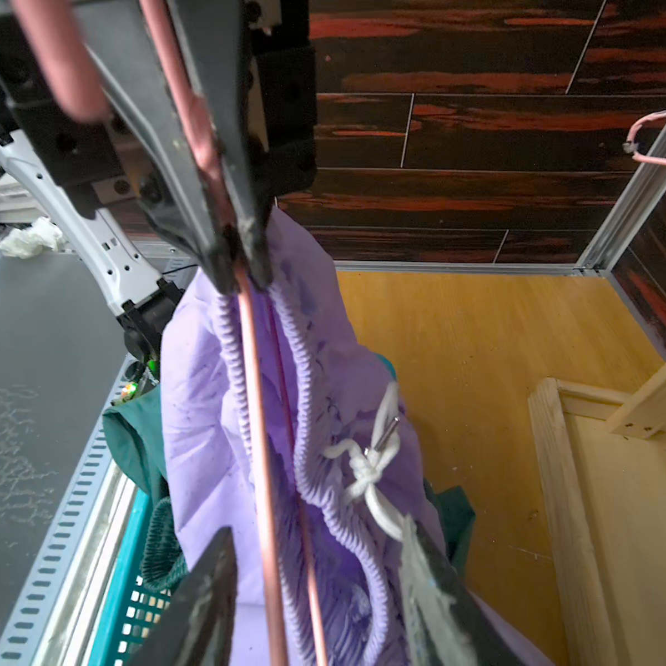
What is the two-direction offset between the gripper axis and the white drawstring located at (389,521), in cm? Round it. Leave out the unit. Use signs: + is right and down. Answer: +3, +4
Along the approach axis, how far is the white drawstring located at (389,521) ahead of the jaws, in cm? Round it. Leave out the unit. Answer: 4
